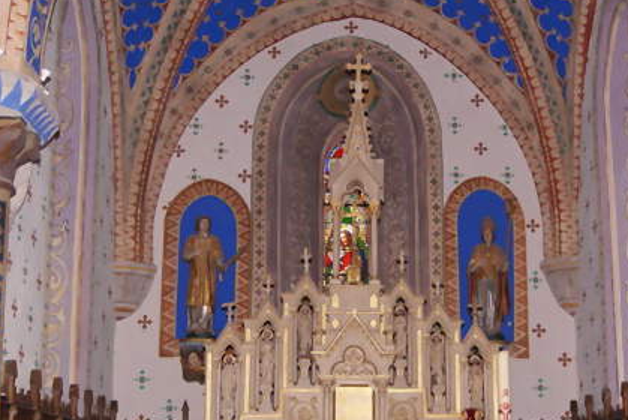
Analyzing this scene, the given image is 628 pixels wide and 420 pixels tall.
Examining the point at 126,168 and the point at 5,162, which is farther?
the point at 126,168

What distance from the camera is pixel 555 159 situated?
58.6ft

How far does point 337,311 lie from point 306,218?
16.0 feet

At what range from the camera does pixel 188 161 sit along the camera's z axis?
1870 centimetres

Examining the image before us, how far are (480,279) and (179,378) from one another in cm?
442

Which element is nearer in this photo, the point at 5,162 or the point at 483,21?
the point at 5,162

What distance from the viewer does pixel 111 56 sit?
56.4 ft

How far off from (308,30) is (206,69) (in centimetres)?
171

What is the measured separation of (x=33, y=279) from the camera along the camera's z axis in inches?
556

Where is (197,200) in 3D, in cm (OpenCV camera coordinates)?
(-169, -14, 1858)

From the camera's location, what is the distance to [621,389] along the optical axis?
1461 centimetres

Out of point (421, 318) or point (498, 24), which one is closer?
point (421, 318)

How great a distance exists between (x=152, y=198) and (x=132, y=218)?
0.58 m

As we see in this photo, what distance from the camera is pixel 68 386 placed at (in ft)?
49.7

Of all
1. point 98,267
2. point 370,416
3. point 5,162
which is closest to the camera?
point 5,162

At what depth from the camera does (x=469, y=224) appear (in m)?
18.4

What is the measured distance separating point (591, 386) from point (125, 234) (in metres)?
6.65

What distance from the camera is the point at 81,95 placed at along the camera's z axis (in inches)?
639

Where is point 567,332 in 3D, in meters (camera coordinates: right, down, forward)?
(3.55, 1.71, 17.69)

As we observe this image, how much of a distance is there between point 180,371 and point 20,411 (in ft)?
17.2

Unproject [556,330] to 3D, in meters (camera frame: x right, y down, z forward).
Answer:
(3.40, 1.69, 17.71)

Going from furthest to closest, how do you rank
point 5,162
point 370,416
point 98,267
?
point 98,267 > point 370,416 > point 5,162

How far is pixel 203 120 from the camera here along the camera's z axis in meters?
18.9
